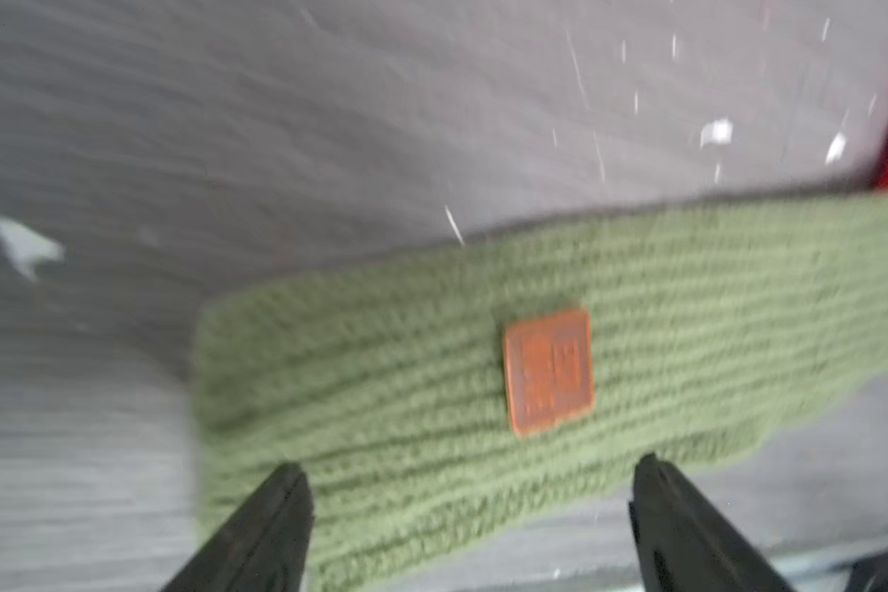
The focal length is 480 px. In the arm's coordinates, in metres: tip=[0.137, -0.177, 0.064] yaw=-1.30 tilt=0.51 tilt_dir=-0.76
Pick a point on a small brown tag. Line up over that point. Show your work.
Small brown tag: pixel (549, 382)
Spot straight below the gripper: (387, 374)
Offset right in the image ≈ 0.053 m
Offset up in the image ≈ -0.012 m
Image right, in the arm's axes = (cos(yaw), sin(yaw)) = (cos(-1.30), sin(-1.30)) = (0.267, -0.964)
Image up, in the arm's axes = (-sin(yaw), cos(yaw)) = (0.964, 0.267)
Move = offset right × image right + offset up × image up = 0.053 × (0.267, -0.964) + (-0.012) × (0.964, 0.267) = (0.003, -0.054) m
Target = tip + move = (0.137, -0.177) + (0.003, -0.054) = (0.140, -0.231) m
Length of the move = √(0.003² + (-0.054)²) = 0.054 m
Lined up before the move (within 0.02 m)? 0.054 ≥ 0.02, so no
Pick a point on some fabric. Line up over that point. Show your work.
Fabric: pixel (748, 304)
Spot straight below the gripper: (387, 374)
Offset right in the image ≈ 0.154 m
Offset up in the image ≈ -0.004 m
Image right, in the arm's axes = (cos(yaw), sin(yaw)) = (cos(-1.30), sin(-1.30)) = (0.267, -0.964)
Image up, in the arm's axes = (-sin(yaw), cos(yaw)) = (0.964, 0.267)
Move = offset right × image right + offset up × image up = 0.154 × (0.267, -0.964) + (-0.004) × (0.964, 0.267) = (0.037, -0.150) m
Target = tip + move = (0.137, -0.177) + (0.037, -0.150) = (0.174, -0.327) m
Length of the move = √(0.037² + (-0.150)²) = 0.154 m
Lined up before the move (within 0.02 m)? 0.154 ≥ 0.02, so no
